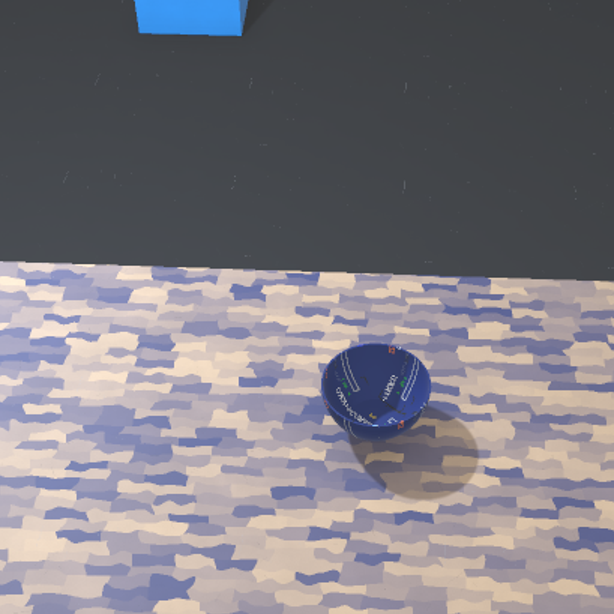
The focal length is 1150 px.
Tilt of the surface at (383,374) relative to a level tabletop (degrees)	59
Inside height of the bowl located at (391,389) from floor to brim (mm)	48
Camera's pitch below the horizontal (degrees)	45
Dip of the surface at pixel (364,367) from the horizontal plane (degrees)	66
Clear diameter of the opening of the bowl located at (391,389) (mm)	91
